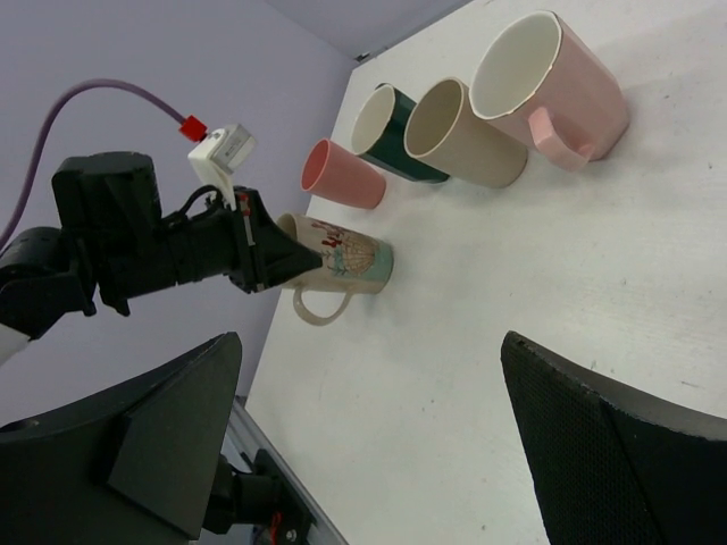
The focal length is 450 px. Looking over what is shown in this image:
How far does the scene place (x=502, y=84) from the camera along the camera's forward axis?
1.175 ft

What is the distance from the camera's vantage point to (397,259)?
1.884 ft

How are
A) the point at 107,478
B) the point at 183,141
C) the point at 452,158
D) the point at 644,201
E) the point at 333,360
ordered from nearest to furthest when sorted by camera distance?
the point at 107,478
the point at 644,201
the point at 452,158
the point at 333,360
the point at 183,141

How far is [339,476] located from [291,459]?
0.135m

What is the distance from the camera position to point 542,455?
0.368ft

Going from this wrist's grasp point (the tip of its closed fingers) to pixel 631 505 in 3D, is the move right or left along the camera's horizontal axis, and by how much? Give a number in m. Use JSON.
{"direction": "right", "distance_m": 0.044}

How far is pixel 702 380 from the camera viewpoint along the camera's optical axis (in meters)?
0.269

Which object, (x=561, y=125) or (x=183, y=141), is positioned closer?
(x=561, y=125)

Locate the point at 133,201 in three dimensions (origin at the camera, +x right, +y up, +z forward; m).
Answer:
(-0.184, 0.060, 0.342)

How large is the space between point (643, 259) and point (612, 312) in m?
0.044

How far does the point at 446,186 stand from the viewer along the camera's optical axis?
53.2 centimetres

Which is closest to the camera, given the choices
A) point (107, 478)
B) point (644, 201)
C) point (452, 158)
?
point (107, 478)

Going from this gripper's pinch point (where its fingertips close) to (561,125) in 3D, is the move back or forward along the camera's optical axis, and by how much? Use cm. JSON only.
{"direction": "forward", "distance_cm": 17.1}

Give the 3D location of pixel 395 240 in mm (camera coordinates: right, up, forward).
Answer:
(31, 52, 590)

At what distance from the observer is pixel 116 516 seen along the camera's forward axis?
0.257 feet

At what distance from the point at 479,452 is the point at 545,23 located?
341 mm

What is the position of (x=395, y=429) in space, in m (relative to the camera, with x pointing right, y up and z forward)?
(0.025, -0.163, 0.484)

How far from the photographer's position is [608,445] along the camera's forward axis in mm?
81

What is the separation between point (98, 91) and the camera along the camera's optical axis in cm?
70.9

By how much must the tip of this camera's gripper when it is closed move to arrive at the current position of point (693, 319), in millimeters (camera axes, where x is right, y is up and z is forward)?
(206, -8, 133)

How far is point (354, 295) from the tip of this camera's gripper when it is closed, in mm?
489

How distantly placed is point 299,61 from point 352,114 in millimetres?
172

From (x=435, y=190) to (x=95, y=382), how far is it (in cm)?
65.5

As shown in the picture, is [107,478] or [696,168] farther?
[696,168]

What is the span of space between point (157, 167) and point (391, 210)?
435 millimetres

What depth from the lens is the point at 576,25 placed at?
17.16 inches

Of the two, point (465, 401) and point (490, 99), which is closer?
point (490, 99)
